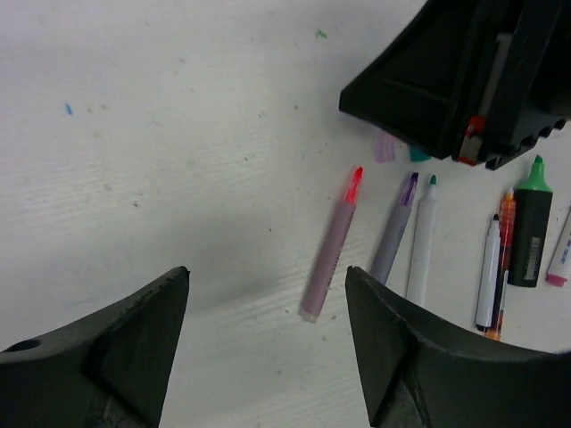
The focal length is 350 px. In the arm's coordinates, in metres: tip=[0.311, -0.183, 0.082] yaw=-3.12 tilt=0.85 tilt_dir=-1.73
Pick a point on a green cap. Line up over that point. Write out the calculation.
Green cap: at (536, 180)
Spot straight below the gripper: (252, 254)
Gap right in the image: about 0.212 m
Gap up in the image: about 0.050 m
Image right, in the arm's axes = (cos(yaw), sin(yaw)) = (cos(-3.12), sin(-3.12)) = (-1.000, -0.022)
Image up, in the arm's axes = (-sin(yaw), cos(yaw)) = (0.022, -1.000)
Move = gap right * image right + gap up * image up = 0.212 * (-1.000, -0.022) + 0.050 * (0.022, -1.000) = (-0.211, -0.055) m
Goal = tip + move = (0.311, -0.183) + (-0.211, -0.055) = (0.100, -0.238) m
Length of the move = sqrt((-0.211)^2 + (-0.055)^2) = 0.218 m
Lined up before the move (within 0.02 m)? 0.218 >= 0.02, so no
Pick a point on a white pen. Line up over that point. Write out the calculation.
White pen: at (426, 207)
Spot straight below the gripper: (252, 254)
Gap right in the image: about 0.122 m
Gap up in the image: about 0.030 m
Image right, in the arm's axes = (cos(yaw), sin(yaw)) = (cos(-3.12), sin(-3.12)) = (-1.000, -0.022)
Image up, in the arm's axes = (-sin(yaw), cos(yaw)) = (0.022, -1.000)
Move = gap right * image right + gap up * image up = 0.122 * (-1.000, -0.022) + 0.030 * (0.022, -1.000) = (-0.121, -0.033) m
Goal = tip + move = (0.311, -0.183) + (-0.121, -0.033) = (0.190, -0.216) m
Length of the move = sqrt((-0.121)^2 + (-0.033)^2) = 0.125 m
Lined up before the move (within 0.02 m)? 0.125 >= 0.02, so no
